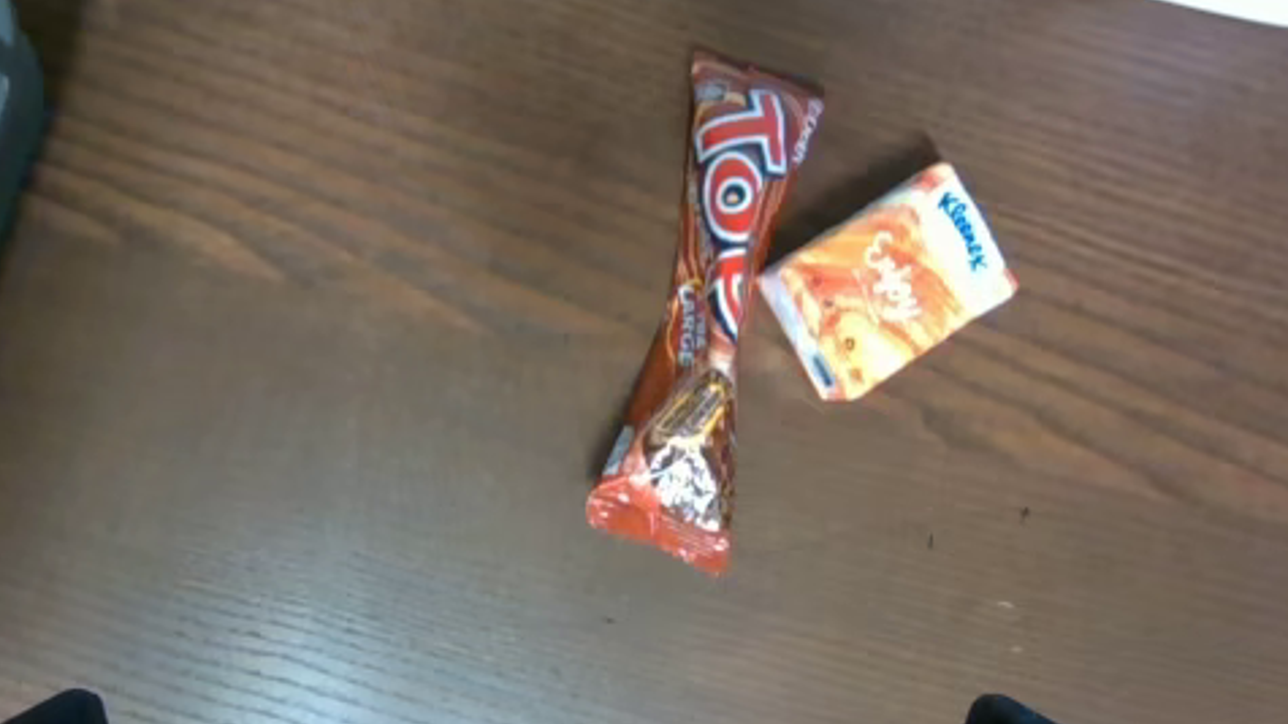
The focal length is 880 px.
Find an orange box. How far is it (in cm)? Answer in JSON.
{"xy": [888, 280], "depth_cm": 29.9}
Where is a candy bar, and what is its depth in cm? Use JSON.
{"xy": [700, 351], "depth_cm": 30.6}
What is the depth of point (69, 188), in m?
0.317
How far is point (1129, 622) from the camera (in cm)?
33.5
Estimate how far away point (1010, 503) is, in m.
0.332
